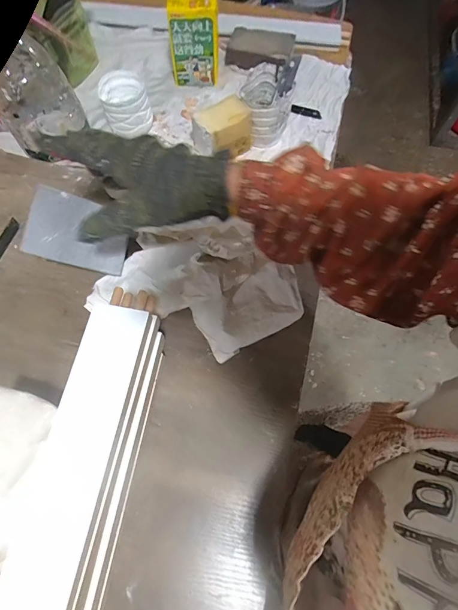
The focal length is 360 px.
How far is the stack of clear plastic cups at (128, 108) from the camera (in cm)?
48.7
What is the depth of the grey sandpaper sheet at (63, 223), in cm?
37.1
